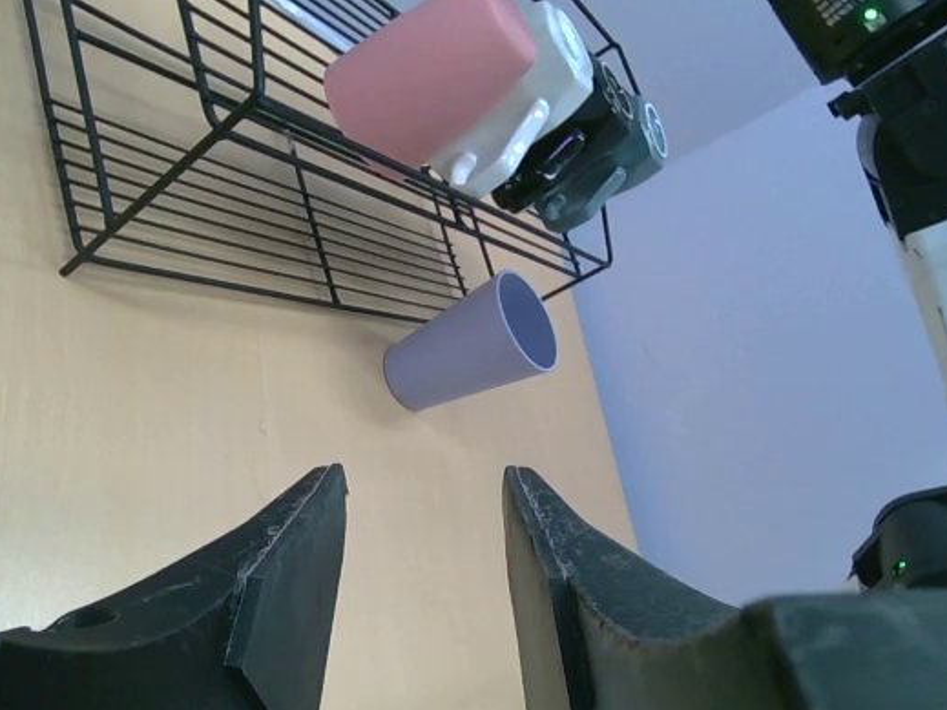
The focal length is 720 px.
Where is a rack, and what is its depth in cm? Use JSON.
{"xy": [261, 205], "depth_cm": 54.2}
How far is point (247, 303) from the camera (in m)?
0.494
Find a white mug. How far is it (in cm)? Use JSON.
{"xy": [486, 156], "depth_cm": 45.5}
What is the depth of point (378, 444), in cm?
55.8
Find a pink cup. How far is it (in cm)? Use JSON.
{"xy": [420, 81], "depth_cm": 38.1}
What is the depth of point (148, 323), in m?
0.420
